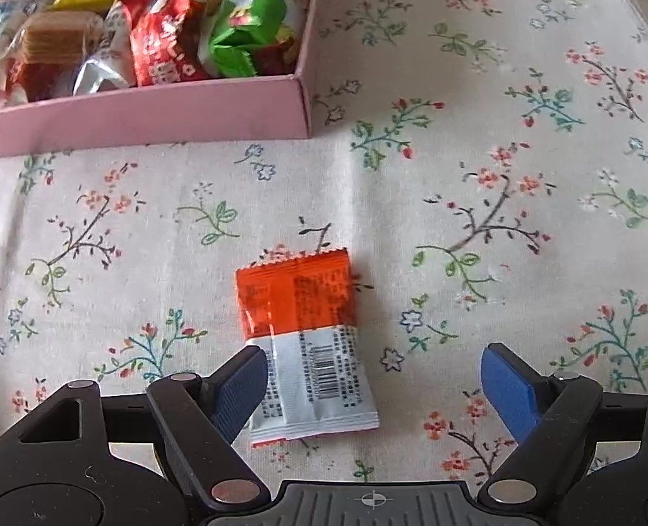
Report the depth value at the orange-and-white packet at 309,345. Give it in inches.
6.7 in

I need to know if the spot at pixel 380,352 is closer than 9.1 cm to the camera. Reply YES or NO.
NO

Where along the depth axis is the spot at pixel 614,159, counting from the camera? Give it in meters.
0.192 m

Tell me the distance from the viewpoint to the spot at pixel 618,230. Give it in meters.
0.180 m

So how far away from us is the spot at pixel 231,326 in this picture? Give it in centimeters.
18.9 cm

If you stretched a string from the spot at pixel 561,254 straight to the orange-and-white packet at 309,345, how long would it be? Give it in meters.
0.110 m

